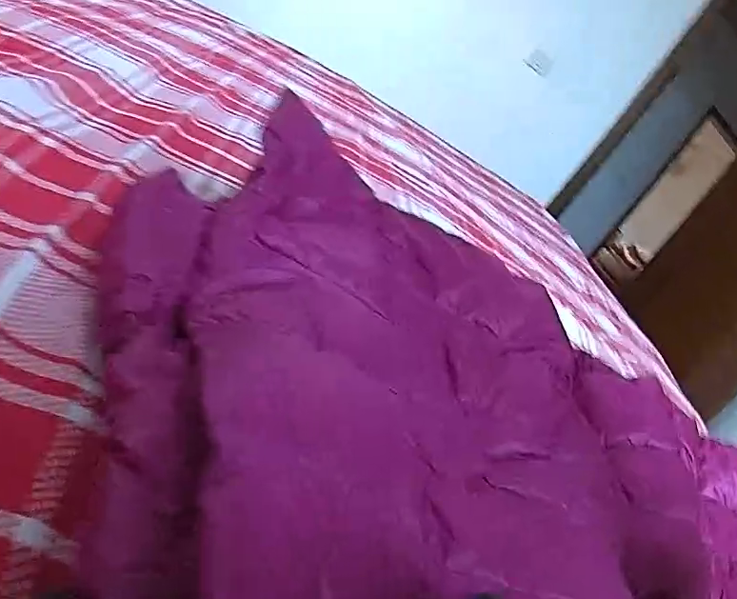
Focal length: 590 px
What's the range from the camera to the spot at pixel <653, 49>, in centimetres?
About 218.0 centimetres.
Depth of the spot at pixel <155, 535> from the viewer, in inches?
About 4.2 inches.
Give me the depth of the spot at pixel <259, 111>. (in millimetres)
About 547 millimetres.
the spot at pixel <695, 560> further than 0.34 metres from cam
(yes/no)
No.
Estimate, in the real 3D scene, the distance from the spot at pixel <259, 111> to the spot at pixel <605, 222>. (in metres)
About 4.290 metres.
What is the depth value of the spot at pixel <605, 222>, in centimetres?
About 433.7 centimetres.
